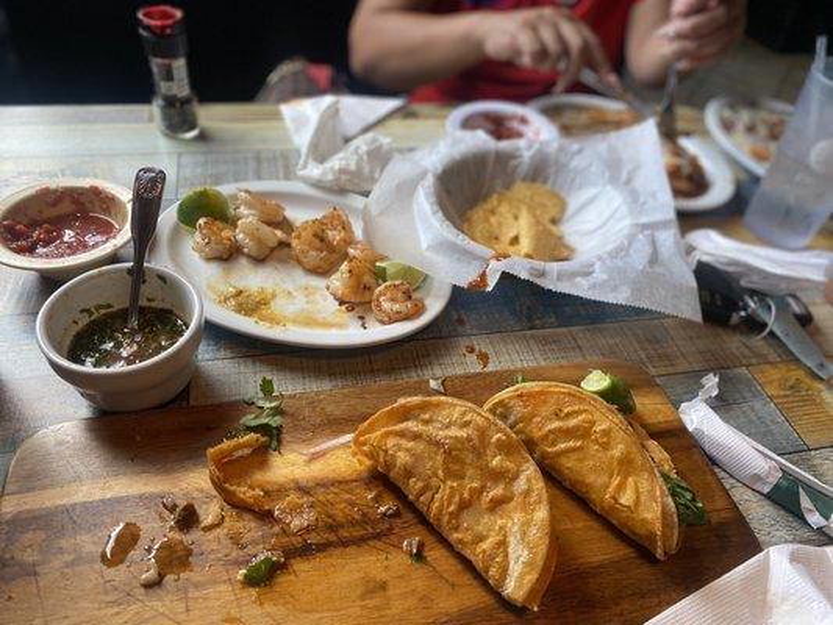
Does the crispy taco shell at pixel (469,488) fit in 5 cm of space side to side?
no

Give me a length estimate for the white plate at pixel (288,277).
21.6 cm, roughly.

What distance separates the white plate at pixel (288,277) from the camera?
Somewhere near 70.2 cm.

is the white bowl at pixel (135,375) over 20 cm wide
no

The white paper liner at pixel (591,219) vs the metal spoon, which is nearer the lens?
The metal spoon sits closer.

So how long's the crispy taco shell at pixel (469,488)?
Somewhere around 14.1 cm.

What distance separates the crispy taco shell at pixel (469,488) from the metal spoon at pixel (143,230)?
I get 27.5 cm.

